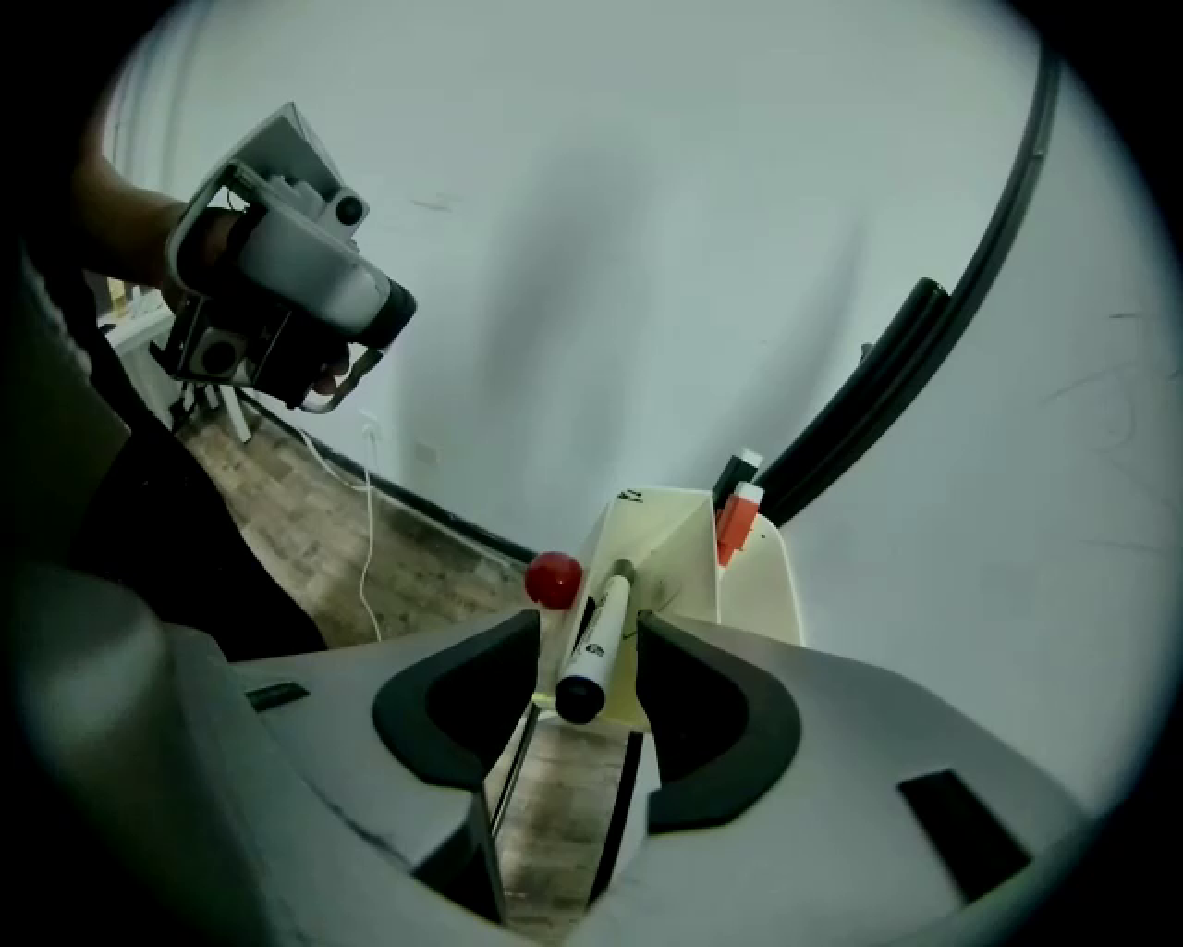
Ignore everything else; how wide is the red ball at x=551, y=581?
28 mm
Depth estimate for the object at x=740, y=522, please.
Looks like 127 mm.
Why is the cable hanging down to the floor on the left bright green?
It isn't green; it's white
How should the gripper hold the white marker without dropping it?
Grip it gently around its barrel
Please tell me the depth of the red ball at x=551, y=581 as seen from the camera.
Around 132 mm.
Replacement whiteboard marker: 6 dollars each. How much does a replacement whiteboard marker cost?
6 dollars
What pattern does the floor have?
Wood-look planks
